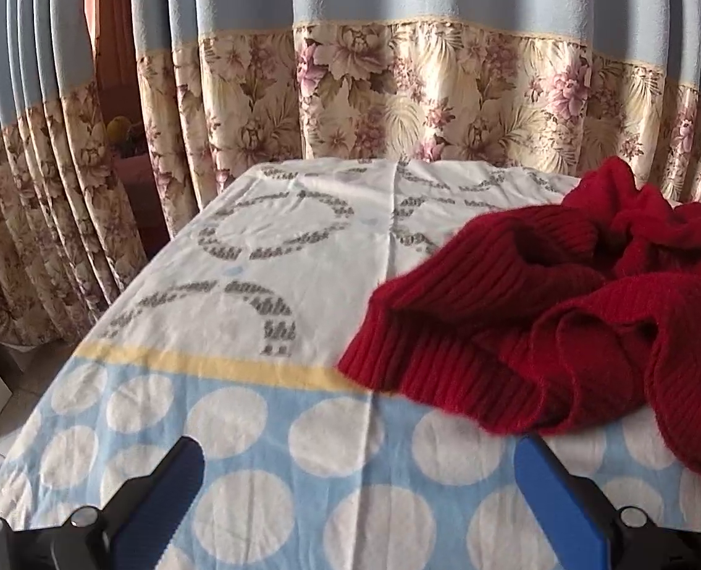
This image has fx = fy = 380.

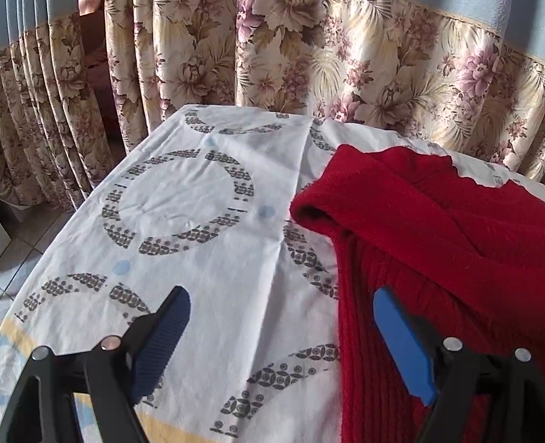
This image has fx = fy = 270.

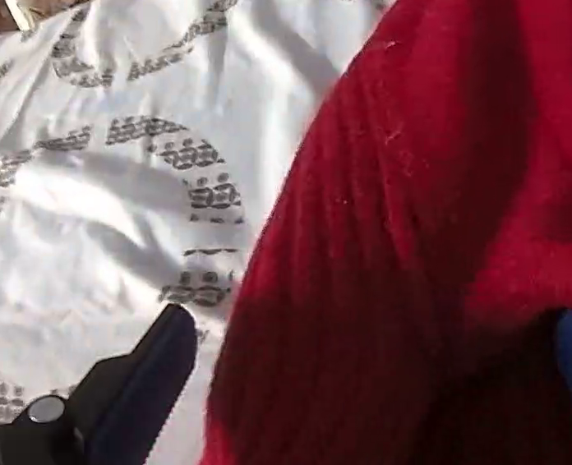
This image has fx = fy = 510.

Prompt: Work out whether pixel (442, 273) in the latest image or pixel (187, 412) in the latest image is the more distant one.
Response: pixel (187, 412) in the latest image

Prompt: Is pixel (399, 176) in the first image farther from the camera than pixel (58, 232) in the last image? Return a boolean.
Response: true

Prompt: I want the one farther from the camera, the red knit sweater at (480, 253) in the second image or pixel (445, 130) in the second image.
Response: pixel (445, 130) in the second image

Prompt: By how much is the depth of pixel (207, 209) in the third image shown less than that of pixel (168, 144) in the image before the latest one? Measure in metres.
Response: 0.15 m

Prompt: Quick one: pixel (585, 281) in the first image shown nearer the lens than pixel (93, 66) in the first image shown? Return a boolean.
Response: true

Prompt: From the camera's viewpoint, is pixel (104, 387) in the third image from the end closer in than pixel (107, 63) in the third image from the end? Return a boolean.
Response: true

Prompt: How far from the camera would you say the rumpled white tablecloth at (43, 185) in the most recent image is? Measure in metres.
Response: 0.24 m

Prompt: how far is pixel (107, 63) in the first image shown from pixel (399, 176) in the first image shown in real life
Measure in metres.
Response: 3.12 m

